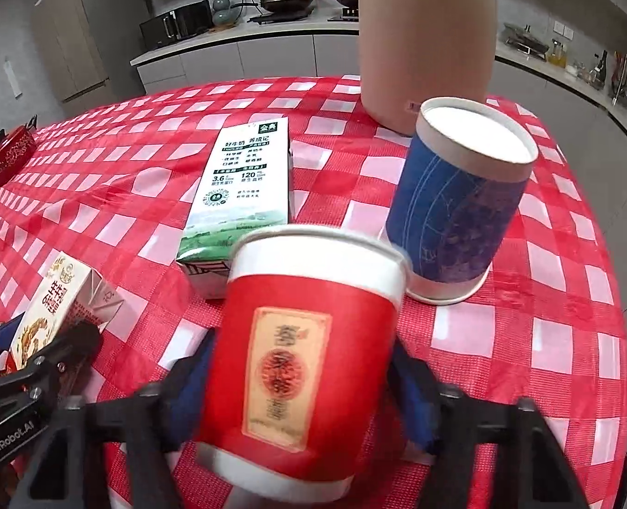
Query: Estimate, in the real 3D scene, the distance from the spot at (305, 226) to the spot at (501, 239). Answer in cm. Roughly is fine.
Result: ~9 cm
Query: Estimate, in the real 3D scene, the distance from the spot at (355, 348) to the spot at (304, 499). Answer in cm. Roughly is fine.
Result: ~5 cm
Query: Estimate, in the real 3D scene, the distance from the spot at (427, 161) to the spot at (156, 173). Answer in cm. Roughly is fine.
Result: ~23 cm
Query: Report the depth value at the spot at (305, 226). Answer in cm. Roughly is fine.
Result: ~9 cm
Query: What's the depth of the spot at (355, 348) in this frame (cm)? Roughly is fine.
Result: ~8 cm
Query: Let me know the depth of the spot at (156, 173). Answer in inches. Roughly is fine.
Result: ~9 in
